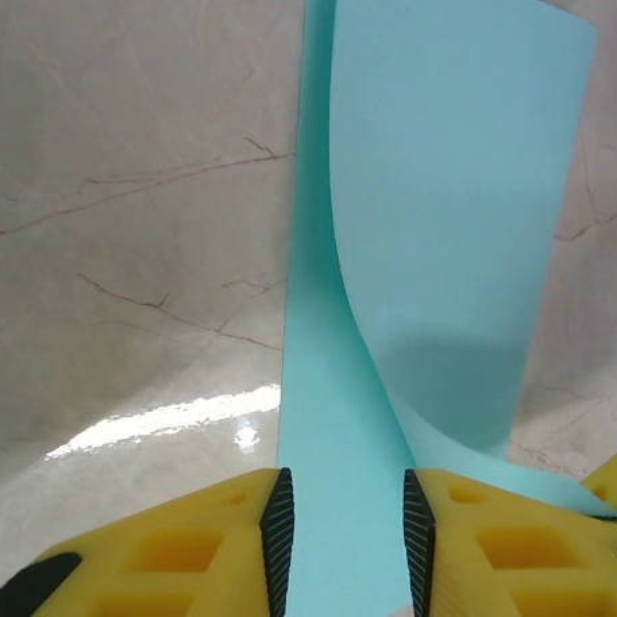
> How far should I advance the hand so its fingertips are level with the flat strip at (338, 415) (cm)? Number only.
4.6
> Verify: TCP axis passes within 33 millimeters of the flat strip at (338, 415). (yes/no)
Yes.
